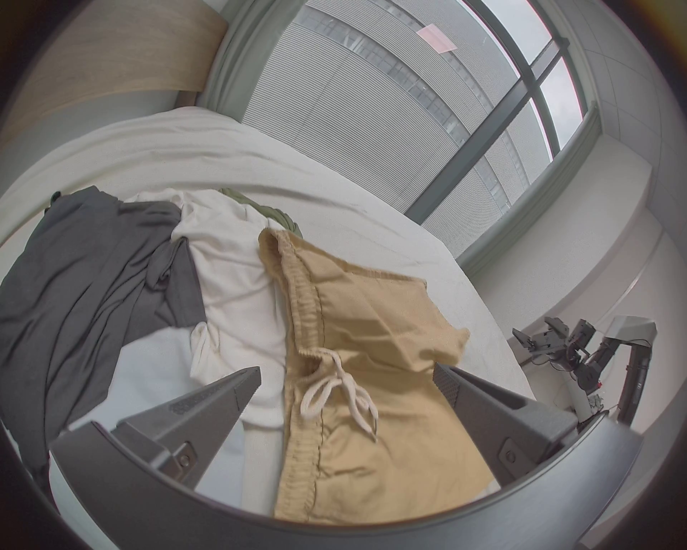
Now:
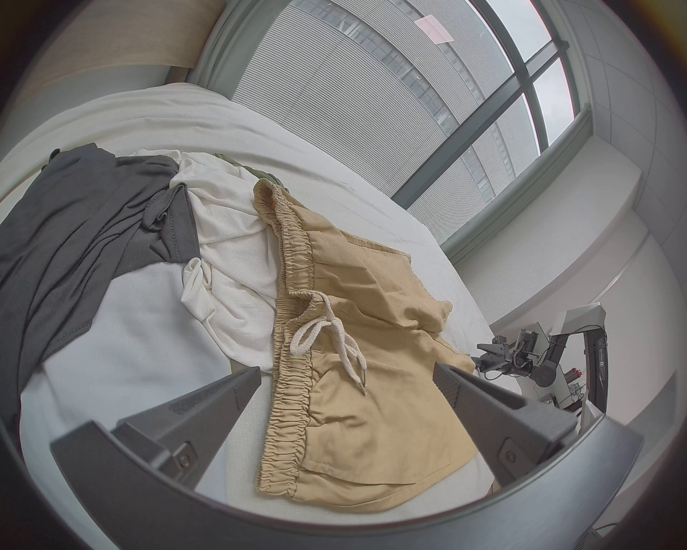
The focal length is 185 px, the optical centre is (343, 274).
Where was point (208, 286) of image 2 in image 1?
[216, 349]
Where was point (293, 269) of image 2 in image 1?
[302, 328]
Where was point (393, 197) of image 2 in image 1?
[407, 212]
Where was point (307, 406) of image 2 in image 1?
[317, 461]
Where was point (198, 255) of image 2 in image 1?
[204, 318]
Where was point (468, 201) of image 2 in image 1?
[483, 211]
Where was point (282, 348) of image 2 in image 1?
[292, 407]
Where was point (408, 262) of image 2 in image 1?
[424, 287]
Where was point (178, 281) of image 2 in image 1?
[186, 348]
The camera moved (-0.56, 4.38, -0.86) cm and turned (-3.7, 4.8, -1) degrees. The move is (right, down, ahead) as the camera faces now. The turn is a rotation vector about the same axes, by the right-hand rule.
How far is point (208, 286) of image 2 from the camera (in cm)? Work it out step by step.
In image 1: (216, 349)
Lens distortion: too large to triangulate
Estimated depth ≈ 13.2 cm
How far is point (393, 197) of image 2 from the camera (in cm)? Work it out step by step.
In image 1: (407, 212)
Lens distortion: small
Corrected for the turn = (407, 212) rotated by (3.7, -4.8, 1) degrees = (393, 201)
Disparity in y = 201 − 197 = 4 px, too small to triangulate
Estimated depth ≈ 144.2 cm
